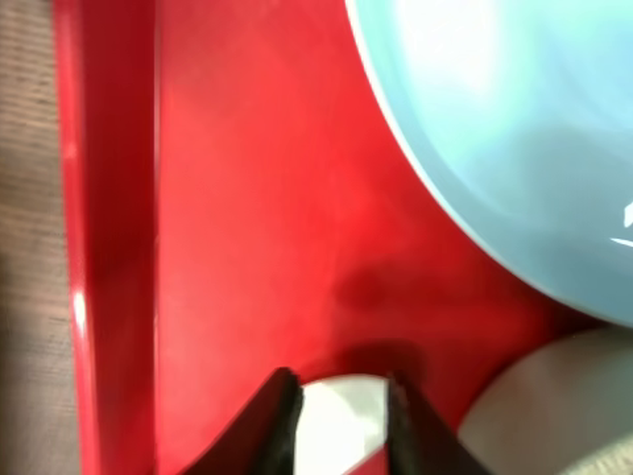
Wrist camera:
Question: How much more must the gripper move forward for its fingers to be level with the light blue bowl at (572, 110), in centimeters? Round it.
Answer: Around 3 centimeters

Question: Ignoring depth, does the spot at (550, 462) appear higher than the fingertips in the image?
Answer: Nope

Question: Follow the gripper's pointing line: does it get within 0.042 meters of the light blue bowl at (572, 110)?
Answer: Nope

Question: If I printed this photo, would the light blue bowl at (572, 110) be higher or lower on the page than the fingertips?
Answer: Higher

